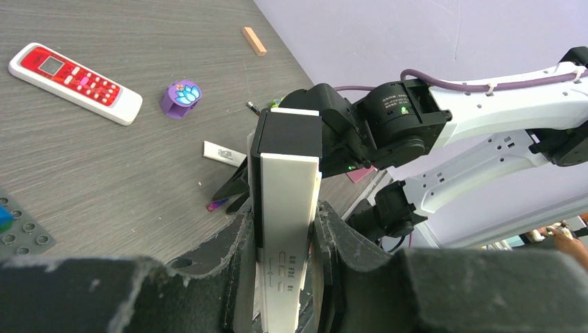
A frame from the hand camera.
(1) Distance of the spot at pixel x=154, y=87 from the lens?
A) 18 in B) 39 in
Solution: A) 18 in
(2) I need to know: is the long white remote control at x=288, y=201 over 7 in from the camera?
A) No B) Yes
Solution: A) No
(3) How much farther off is the spot at pixel x=86, y=145 than the spot at pixel x=245, y=276?
A) 6 in B) 10 in
Solution: B) 10 in
(4) What's the distance from my viewpoint to the spot at pixel x=284, y=217?
A) 8 in B) 4 in
Solution: B) 4 in
(5) What's the camera's distance to the spot at pixel x=19, y=52?
A) 8 in B) 14 in
Solution: B) 14 in
(6) What's the range from the camera to the spot at pixel x=299, y=94?
A) 12 in B) 6 in C) 39 in D) 22 in
Solution: A) 12 in
(7) The spot at pixel x=396, y=161 is less than 8 in from camera, true?
A) No B) Yes
Solution: A) No
